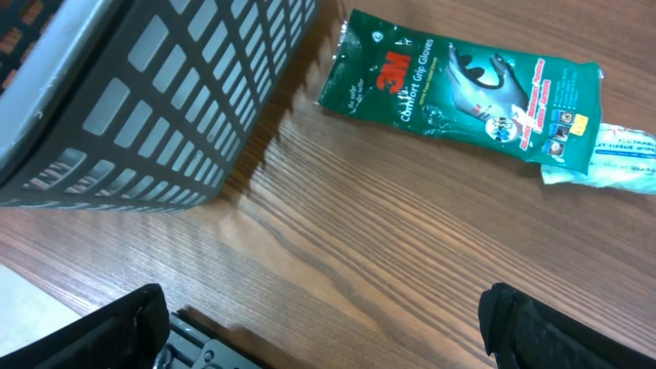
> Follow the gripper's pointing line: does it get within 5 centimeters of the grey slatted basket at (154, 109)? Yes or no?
no
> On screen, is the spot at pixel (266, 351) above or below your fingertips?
below
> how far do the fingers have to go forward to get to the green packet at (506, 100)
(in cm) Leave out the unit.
30.0
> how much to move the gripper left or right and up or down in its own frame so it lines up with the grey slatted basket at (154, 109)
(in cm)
9.8 to the left, 2.9 up
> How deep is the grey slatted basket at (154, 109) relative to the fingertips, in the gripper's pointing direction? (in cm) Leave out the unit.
11.6
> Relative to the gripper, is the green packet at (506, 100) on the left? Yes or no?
no
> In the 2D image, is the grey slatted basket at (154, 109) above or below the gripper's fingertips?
above
